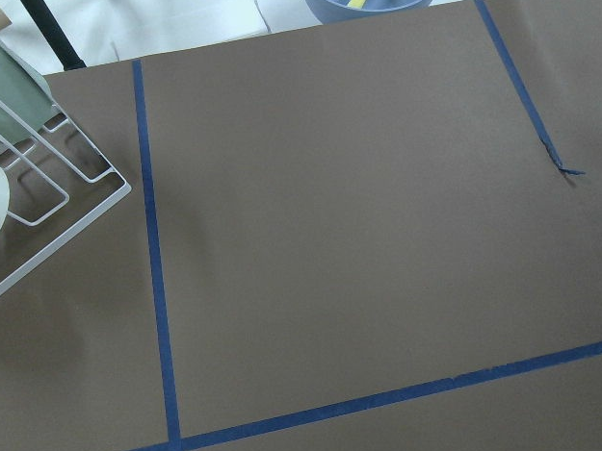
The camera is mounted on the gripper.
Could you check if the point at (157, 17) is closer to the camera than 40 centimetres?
no
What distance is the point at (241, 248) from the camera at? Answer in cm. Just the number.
41.8
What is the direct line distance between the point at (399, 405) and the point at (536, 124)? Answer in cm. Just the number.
31.3
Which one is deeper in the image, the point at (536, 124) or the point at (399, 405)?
point at (536, 124)
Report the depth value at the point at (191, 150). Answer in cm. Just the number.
45.5
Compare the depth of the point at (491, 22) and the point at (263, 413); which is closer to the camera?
point at (263, 413)
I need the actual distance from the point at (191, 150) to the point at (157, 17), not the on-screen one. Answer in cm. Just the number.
31.1
